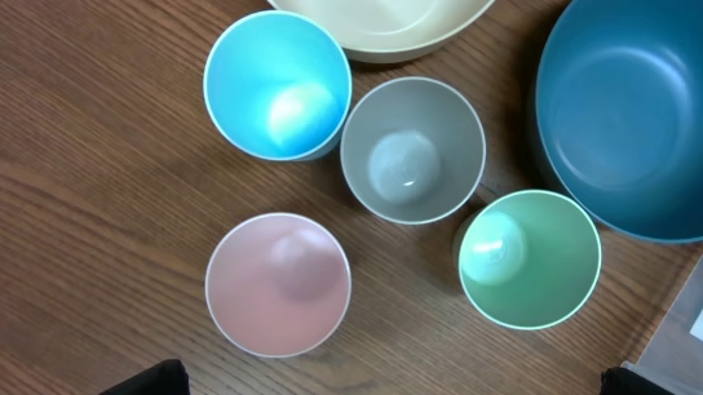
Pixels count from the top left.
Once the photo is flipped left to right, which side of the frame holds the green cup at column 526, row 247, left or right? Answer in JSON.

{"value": "left"}

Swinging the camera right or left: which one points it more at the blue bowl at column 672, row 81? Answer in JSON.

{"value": "right"}

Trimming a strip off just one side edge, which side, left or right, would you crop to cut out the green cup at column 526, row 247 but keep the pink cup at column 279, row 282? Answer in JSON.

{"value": "right"}

